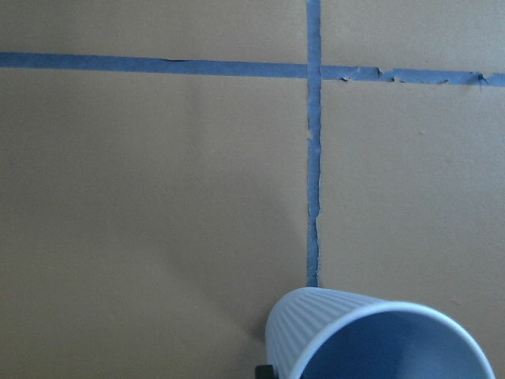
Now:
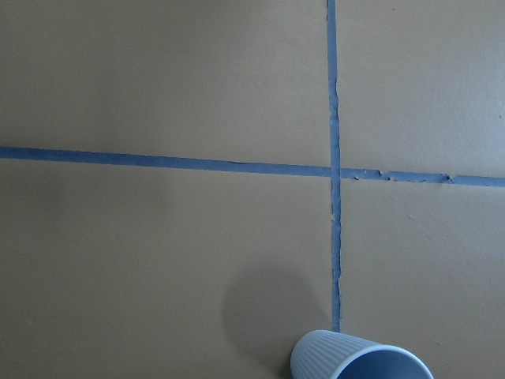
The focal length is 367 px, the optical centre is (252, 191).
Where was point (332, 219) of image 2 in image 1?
[308, 138]
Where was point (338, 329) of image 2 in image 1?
[316, 283]
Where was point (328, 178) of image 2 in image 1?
[303, 80]
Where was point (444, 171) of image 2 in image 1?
[475, 68]
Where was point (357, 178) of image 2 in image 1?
[346, 80]
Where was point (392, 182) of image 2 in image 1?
[397, 85]
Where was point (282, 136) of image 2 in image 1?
[236, 21]
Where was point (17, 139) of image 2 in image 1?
out of view
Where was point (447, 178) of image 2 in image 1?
[480, 77]
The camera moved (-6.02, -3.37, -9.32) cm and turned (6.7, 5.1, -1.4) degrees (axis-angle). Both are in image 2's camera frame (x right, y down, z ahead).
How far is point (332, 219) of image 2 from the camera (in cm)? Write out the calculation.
Match in image 1: (308, 138)
Lens distortion: small
Without the rotation = (308, 138) rotated by (-6.7, -5.1, 1.4) degrees = (275, 183)
Parallax in x = 275 - 332 = -57 px
Pixels from centre = 275 - 252 = 23 px
Depth = (focal length × move right - pixels from centre × move ahead) / parallax = (367 × (-6.02) - 23 × (-9.32)) / (-57) = (-2209.34 - (-214.36)) / (-57) = -1994.98 / (-57) = 35.0 cm
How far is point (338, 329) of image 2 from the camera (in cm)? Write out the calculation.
Match in image 1: (316, 283)
Lens distortion: small
Without the rotation = (316, 283) rotated by (-6.7, -5.1, 1.4) degrees = (282, 330)
Parallax in x = 282 - 338 = -56 px
Pixels from centre = 282 - 252 = 30 px
Depth = (focal length × move right - pixels from centre × move ahead) / parallax = (367 × (-6.02) - 30 × (-9.32)) / (-56) = (-2209.34 - (-279.6)) / (-56) = -1929.74 / (-56) = 34.5 cm
